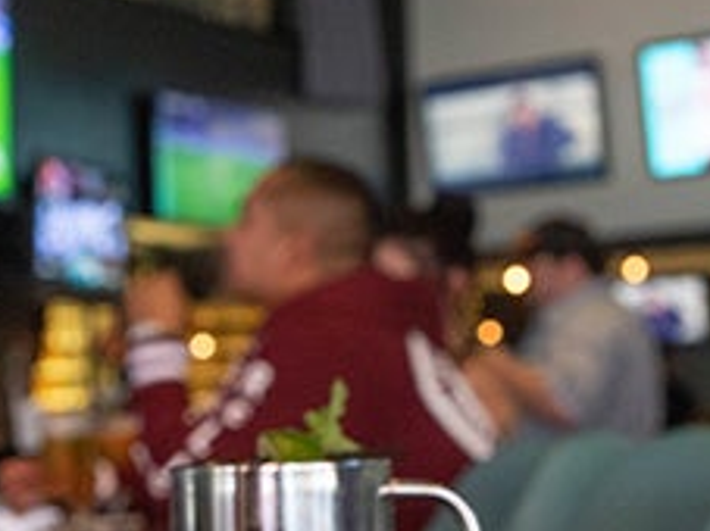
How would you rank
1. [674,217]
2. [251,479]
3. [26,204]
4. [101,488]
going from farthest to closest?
[674,217], [26,204], [101,488], [251,479]

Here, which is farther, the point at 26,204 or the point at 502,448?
the point at 26,204

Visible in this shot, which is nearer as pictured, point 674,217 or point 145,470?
point 145,470

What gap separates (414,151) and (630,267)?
4.63 feet

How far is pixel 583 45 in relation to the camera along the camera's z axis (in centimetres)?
1099

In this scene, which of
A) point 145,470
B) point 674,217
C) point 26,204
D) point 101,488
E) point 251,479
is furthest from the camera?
point 674,217

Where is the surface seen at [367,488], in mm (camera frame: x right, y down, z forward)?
(7, 124, 1073)

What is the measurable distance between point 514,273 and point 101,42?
3.10 m

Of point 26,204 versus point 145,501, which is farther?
point 26,204

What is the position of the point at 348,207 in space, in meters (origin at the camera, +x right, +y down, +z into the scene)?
(-0.01, -0.08, 2.78)

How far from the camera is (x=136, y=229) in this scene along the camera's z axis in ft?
31.2

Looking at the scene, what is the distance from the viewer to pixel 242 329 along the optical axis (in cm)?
1070

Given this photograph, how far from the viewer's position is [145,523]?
2.93 metres

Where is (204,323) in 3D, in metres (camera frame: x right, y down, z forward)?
(-0.82, 0.31, 10.55)

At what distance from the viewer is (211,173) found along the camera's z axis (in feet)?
31.3

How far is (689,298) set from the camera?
1089 cm

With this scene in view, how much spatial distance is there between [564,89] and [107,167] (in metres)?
3.15

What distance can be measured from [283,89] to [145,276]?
276 inches

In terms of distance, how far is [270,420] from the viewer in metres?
2.22

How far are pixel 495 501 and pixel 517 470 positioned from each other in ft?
0.24

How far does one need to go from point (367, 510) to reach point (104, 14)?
7574mm

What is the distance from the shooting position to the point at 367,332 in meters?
2.37

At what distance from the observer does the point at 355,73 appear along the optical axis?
10.4m
